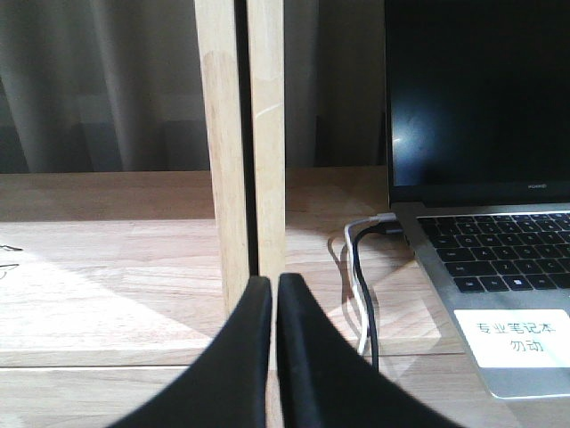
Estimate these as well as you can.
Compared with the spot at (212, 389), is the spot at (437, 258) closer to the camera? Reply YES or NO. NO.
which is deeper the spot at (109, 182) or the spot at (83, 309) spot at (109, 182)
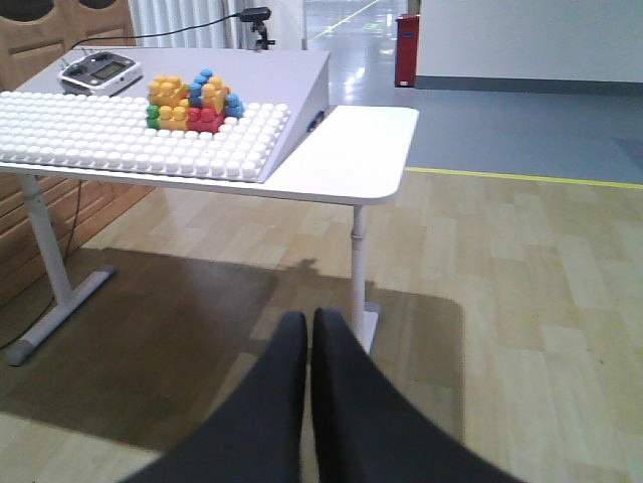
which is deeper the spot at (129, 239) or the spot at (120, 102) spot at (129, 239)
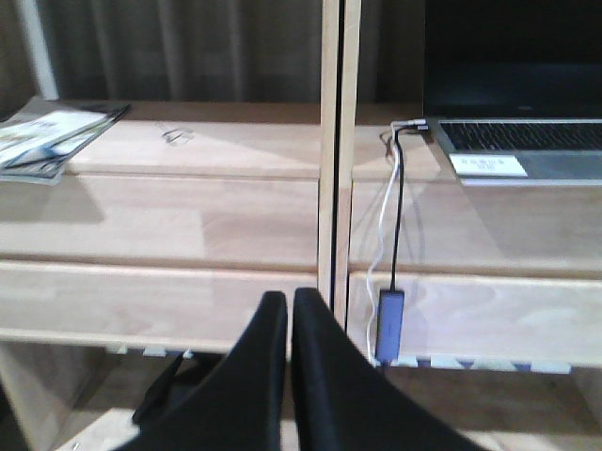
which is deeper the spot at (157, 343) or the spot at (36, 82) spot at (36, 82)
